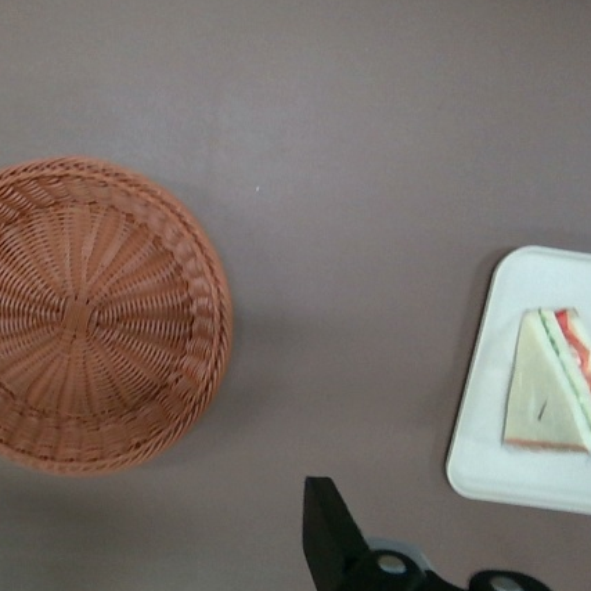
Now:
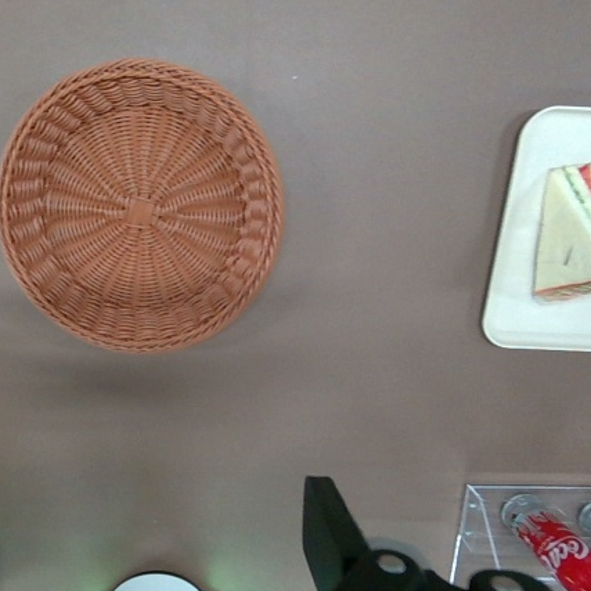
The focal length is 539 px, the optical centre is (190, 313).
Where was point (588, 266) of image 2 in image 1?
[562, 427]
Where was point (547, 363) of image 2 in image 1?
[515, 516]
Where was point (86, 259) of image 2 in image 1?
[12, 361]
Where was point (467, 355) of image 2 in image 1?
[428, 500]
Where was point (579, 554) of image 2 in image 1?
out of view
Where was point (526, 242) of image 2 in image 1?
[497, 385]
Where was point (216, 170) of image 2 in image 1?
[163, 280]
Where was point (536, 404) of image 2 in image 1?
[502, 561]
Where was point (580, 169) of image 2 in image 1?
[557, 314]
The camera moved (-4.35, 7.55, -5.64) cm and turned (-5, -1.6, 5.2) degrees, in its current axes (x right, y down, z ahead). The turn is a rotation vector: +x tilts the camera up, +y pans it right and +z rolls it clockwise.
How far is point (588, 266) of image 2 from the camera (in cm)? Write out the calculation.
Match in image 1: (562, 427)
Lens distortion: small
With the camera's turn undone = (562, 427) rotated by (5, 1.6, -5.2) degrees = (587, 346)
Disparity in y = 346 - 266 = 80 px
Pixels from centre = 346 - 313 = 33 px
Depth = (focal length * move down - pixels from centre * move ahead) / disparity = (539 * 7.55 - 33 * (-5.64)) / 80 = (4069.45 - (-186.12)) / 80 = 4255.57 / 80 = 53.2 cm
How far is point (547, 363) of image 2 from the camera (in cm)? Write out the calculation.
Match in image 1: (515, 516)
Lens distortion: small
With the camera's turn undone = (515, 516) rotated by (5, 1.6, -5.2) degrees = (542, 437)
Disparity in y = 437 - 363 = 74 px
Pixels from centre = 437 - 313 = 124 px
Depth = (focal length * move down - pixels from centre * move ahead) / disparity = (539 * 7.55 - 124 * (-5.64)) / 74 = (4069.45 - (-699.36)) / 74 = 4768.81 / 74 = 64.4 cm
